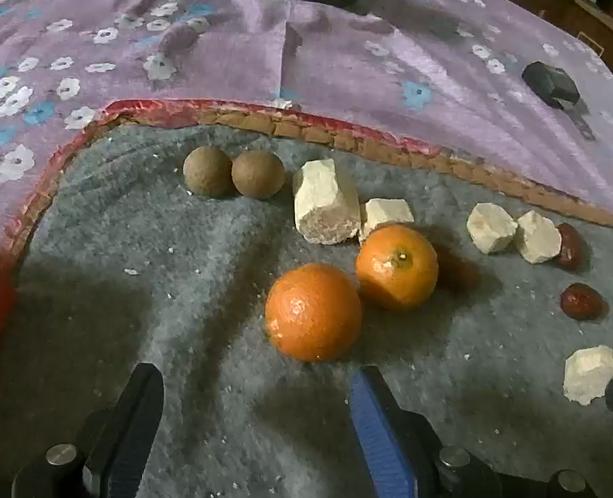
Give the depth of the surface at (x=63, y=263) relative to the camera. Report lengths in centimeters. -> About 15.3 cm.
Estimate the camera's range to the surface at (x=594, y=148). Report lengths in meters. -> About 0.320 m.
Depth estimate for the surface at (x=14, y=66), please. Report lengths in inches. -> About 9.1 in.
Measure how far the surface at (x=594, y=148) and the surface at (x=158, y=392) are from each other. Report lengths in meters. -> About 0.402 m.
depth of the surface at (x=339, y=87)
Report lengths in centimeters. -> About 26.1 cm.
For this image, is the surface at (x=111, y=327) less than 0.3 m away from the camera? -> Yes.
